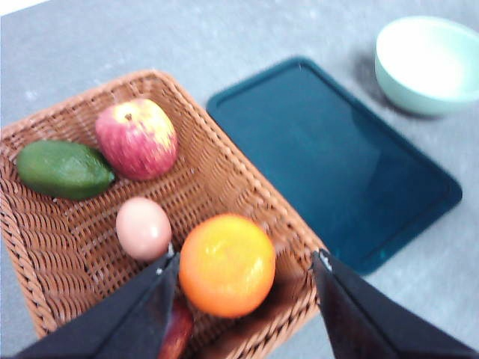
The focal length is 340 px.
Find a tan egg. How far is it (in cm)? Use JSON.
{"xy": [144, 227], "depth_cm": 28.3}
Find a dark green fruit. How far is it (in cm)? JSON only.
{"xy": [58, 168], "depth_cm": 30.2}
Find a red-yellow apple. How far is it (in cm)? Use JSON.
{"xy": [137, 138], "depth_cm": 30.2}
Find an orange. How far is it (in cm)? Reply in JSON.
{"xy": [227, 258], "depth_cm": 24.9}
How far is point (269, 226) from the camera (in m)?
0.291
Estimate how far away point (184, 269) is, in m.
0.255
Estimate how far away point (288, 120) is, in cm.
41.3
